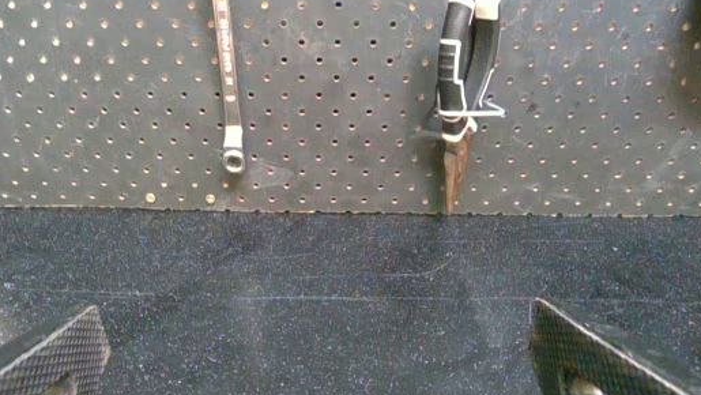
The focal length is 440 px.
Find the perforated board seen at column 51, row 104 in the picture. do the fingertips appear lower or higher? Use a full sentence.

In the picture, the fingertips appear lower than the perforated board seen at column 51, row 104.

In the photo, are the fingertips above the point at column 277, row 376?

Yes.

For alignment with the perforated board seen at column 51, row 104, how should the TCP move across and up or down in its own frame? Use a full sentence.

It's 21.8 cm left and 3.7 cm down in the gripper's frame.

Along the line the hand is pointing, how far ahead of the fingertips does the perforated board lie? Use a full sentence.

The perforated board lies ahead of the gripper tips, along the gripper axis, by 24.8 cm.

